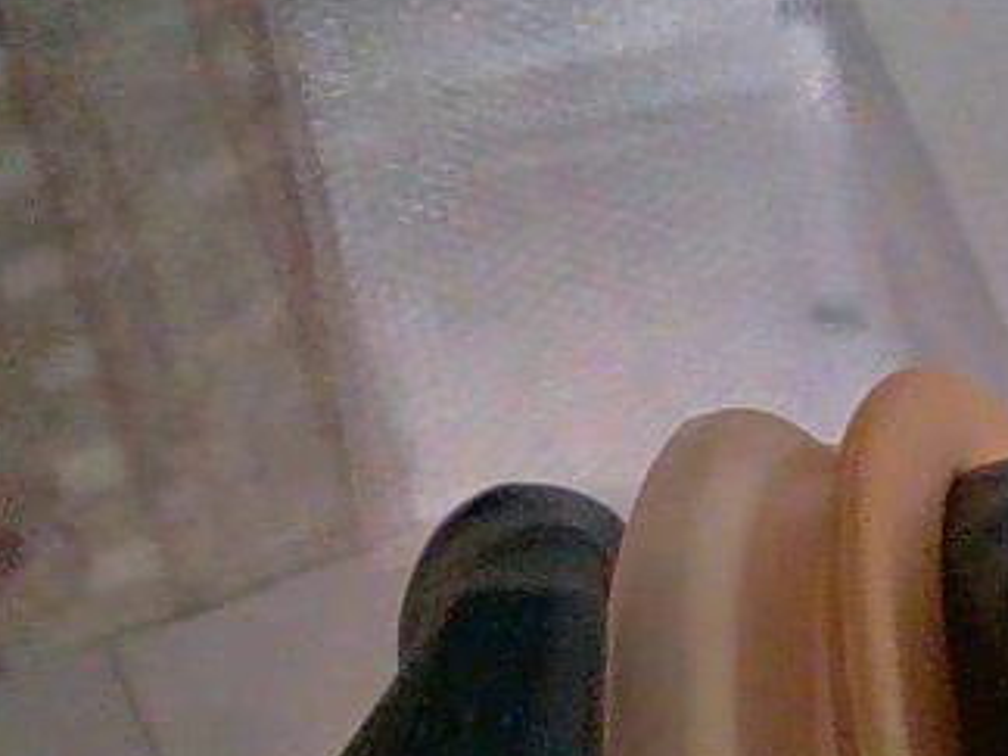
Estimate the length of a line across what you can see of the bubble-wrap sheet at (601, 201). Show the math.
Actual span ≈ 28.0 cm
Edges: (335, 249), (859, 156)
Span in the image = √((859 − 335)² + (249 − 156)²) = 532 px
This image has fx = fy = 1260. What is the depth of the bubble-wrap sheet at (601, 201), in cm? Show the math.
Depth = focal length × actual span ÷ span in the image = 1260 × 28.0 ÷ 532 = 66.3 cm
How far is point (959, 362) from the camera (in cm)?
67.8
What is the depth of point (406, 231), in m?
0.649
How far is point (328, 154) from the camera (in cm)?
64.9
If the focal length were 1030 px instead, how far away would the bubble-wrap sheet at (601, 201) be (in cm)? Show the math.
Depth = focal length × actual span ÷ span in the image = 1030 × 28.0 ÷ 532 = 54.2 cm
